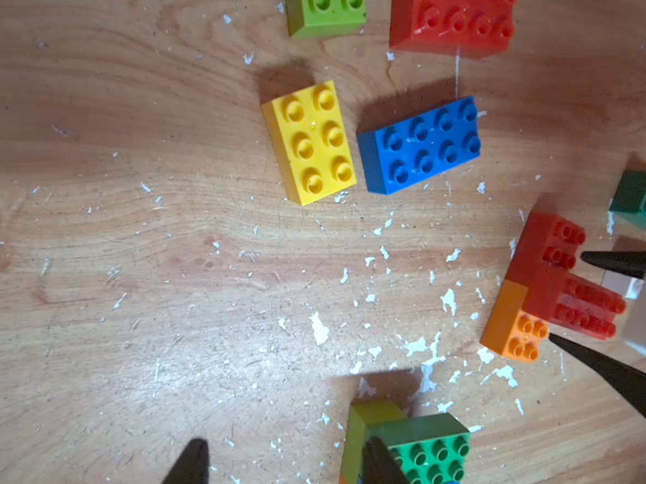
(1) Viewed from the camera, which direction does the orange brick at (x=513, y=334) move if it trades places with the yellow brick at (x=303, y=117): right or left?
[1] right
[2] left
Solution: 2
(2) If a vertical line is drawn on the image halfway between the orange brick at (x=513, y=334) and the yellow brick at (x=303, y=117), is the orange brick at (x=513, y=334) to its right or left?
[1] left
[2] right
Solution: 2
